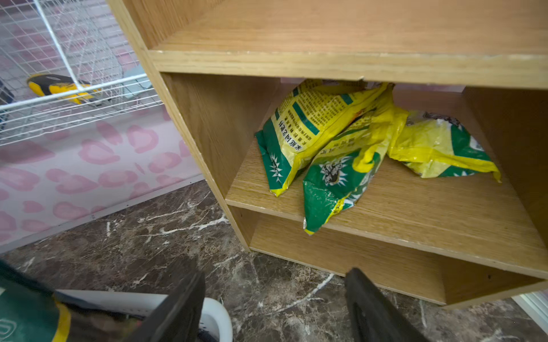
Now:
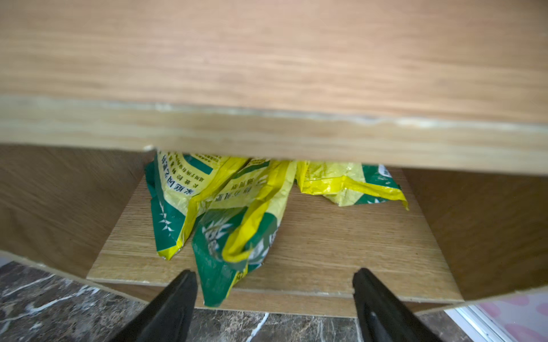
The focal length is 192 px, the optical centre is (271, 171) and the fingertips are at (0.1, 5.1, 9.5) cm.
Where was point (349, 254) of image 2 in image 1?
[430, 217]
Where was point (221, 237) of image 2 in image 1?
[344, 166]
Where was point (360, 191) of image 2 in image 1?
[447, 163]
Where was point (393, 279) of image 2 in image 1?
[475, 243]
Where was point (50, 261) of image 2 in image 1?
[215, 179]
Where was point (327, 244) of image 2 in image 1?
[408, 206]
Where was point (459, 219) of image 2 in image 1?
out of view
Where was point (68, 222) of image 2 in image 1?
[223, 157]
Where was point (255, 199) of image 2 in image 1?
[365, 144]
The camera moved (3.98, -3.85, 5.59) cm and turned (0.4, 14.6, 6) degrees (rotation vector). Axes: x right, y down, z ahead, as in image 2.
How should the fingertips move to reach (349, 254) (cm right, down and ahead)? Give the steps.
Same point in image 1: (430, 217)
Lens distortion: small
Without the rotation = (430, 217) rotated by (-0.4, -14.6, -6) degrees = (364, 199)
Parallax in y = 199 − 254 = -55 px
Pixels from centre = 199 − 171 = 28 px
Depth = (focal length × move down − pixels from centre × move ahead) / parallax = (192 × (-3.85) − 28 × 5.59) / (-55) = (-739.2 − 156.52) / (-55) = -895.72 / (-55) = 16.3 cm
Right of the camera ≈ 6.6 cm
Down from the camera ≈ 6.6 cm
Offset = (right, down, depth) − fingertips = (6.6, 6.6, 16.3) − (0.1, 5.1, 9.5) = (6.5, 1.5, 6.8) cm
Is that point where the fingertips would close? no
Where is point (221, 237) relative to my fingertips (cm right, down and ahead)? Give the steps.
Same point in image 1: (344, 166)
Lens distortion: small
Without the rotation = (344, 166) rotated by (-0.4, -14.6, -6) degrees = (291, 163)
Parallax in y = 163 − 237 = -74 px
Pixels from centre = 163 − 171 = -8 px
Depth = (focal length × move down − pixels from centre × move ahead) / parallax = (192 × (-3.85) − (-8) × 5.59) / (-74) = (-739.2 − (-44.72)) / (-74) = -694.48 / (-74) = 9.4 cm
Right of the camera ≈ -2.5 cm
Down from the camera ≈ 3.0 cm
Offset = (right, down, depth) − fingertips = (-2.5, 3.0, 9.4) − (0.1, 5.1, 9.5) = (-2.6, -2.1, -0.1) cm
Is that point where the fingertips would close? no
